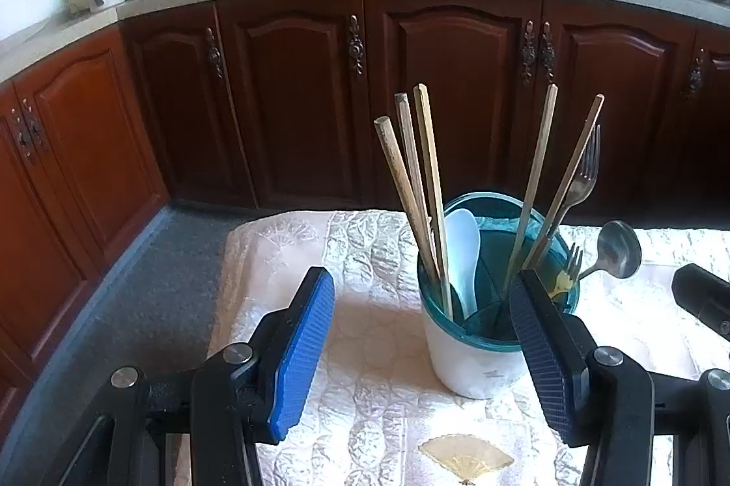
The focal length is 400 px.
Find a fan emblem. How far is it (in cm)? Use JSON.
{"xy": [465, 452], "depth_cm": 27.2}
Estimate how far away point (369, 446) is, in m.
0.27
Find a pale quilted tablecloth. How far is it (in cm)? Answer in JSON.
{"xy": [361, 475], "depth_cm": 25.1}
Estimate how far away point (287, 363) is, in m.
0.08
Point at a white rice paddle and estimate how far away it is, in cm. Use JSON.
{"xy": [465, 247], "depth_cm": 31.8}
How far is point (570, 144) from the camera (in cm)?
98.2
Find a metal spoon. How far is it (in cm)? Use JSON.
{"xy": [618, 250], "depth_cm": 23.3}
